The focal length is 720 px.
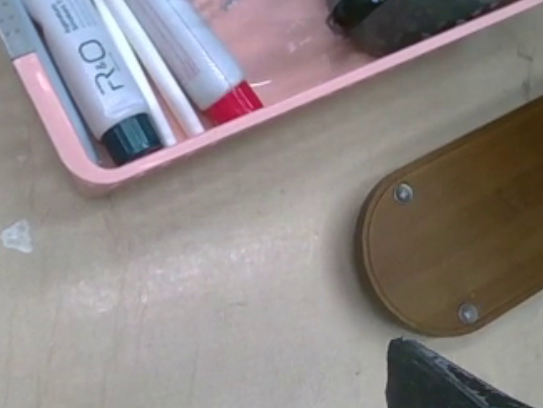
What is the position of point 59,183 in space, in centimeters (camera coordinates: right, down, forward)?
(-11.3, -1.1, 37.6)

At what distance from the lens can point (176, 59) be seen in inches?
15.06

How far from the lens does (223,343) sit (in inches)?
15.37

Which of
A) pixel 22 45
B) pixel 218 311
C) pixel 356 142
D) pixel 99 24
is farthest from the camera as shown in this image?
pixel 356 142

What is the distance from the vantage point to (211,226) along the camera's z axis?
1.313 feet

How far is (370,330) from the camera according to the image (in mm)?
421

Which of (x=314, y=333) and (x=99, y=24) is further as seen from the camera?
(x=314, y=333)

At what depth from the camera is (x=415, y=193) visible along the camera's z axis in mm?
417

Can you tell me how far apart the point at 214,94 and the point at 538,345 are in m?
0.26

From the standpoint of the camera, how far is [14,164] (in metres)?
0.37

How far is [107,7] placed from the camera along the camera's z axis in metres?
0.38

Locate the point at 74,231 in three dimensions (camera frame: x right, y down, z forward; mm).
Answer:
(-105, 15, 374)

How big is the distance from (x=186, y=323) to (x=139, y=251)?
0.05 m

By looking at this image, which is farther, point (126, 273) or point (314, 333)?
point (314, 333)

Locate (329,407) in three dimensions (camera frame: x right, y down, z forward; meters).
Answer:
(0.032, 0.114, 0.405)

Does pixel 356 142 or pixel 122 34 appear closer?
pixel 122 34

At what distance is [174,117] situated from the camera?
0.39 meters

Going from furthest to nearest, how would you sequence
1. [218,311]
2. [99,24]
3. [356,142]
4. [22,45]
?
[356,142]
[218,311]
[99,24]
[22,45]

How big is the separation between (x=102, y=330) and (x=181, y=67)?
0.475 ft

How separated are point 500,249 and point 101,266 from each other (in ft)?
0.75

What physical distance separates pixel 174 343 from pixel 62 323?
60 millimetres

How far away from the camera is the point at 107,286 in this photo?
1.230 feet

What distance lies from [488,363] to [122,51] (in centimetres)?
28.2
